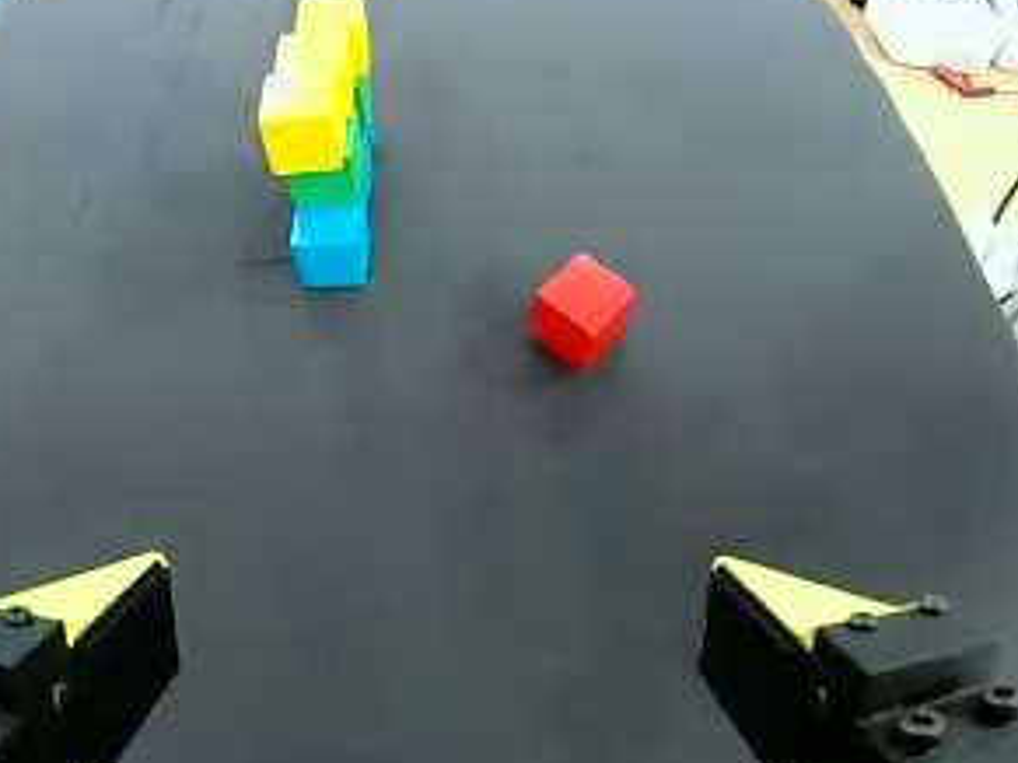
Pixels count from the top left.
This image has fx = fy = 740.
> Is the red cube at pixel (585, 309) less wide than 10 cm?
Yep.
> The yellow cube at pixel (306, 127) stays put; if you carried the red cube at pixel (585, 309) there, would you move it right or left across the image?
Left.
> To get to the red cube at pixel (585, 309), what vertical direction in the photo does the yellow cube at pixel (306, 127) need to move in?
Down.
